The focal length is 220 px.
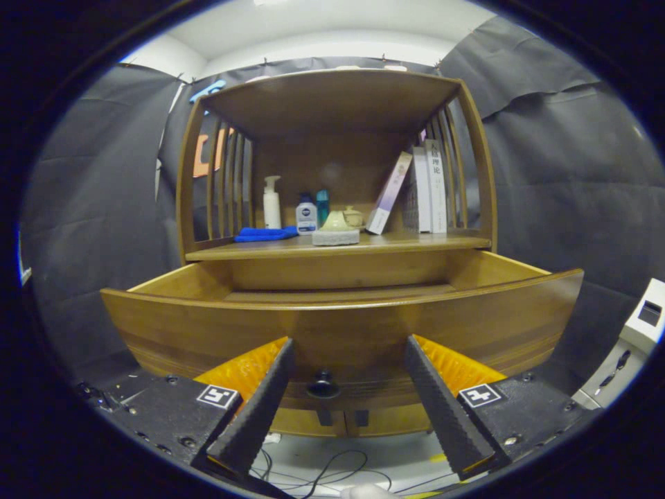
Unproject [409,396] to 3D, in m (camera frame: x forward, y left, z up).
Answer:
(0.147, -0.064, -0.149)

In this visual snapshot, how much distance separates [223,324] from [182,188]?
33.1 centimetres

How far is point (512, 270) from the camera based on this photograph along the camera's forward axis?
210mm

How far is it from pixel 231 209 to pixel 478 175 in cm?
56.4

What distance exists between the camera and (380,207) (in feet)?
1.647

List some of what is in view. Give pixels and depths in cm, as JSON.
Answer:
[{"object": "brown wooden cabinet", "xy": [336, 174], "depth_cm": 64.3}]

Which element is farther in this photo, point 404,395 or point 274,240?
point 274,240

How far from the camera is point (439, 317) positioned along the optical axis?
13.0cm

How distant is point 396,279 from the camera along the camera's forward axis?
1.431 ft

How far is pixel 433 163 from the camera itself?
0.458m

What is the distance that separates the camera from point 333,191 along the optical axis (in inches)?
25.70

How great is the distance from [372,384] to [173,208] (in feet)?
3.785

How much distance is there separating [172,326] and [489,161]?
496 mm

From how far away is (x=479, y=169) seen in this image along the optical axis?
1.015ft

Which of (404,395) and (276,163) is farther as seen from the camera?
(276,163)

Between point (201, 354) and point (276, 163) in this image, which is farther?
point (276, 163)

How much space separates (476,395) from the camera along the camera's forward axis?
2.17 inches

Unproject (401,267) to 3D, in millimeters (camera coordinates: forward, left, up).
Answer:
(430, -137, -40)
